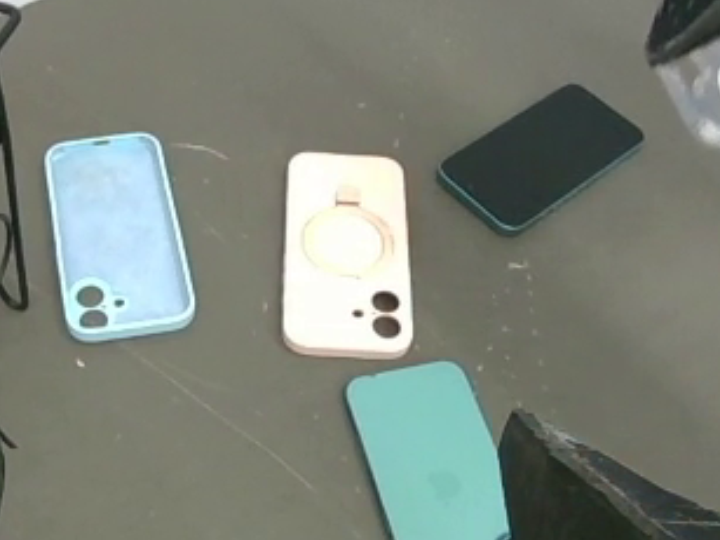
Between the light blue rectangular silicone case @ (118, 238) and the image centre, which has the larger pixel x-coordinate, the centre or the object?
The centre
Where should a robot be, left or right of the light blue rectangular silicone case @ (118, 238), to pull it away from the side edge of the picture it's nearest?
Right
